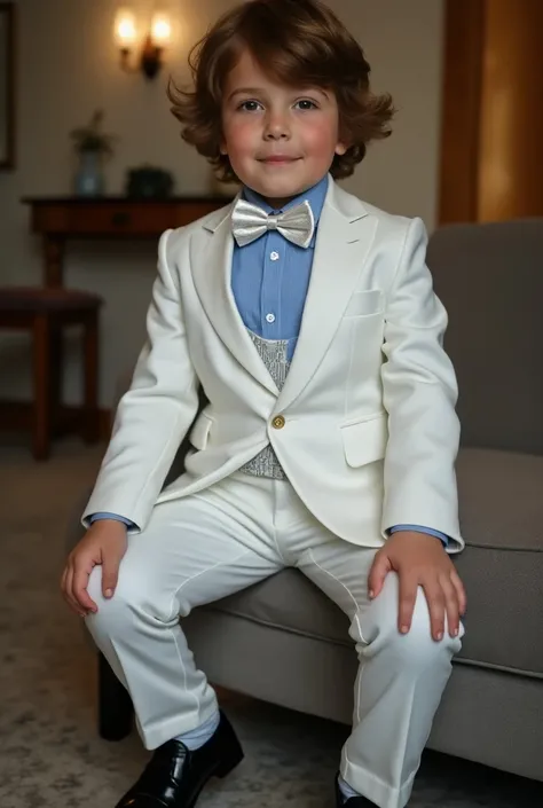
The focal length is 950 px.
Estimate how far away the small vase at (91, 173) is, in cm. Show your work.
Endpoints: (89, 151), (89, 196)
Physical size ≈ 18.4 cm
Apparent size = 196 − 151 = 45 px
Distance from the camera = focal length × physical size ÷ apparent size = 950 × 18.4 ÷ 45 = 388.4 cm
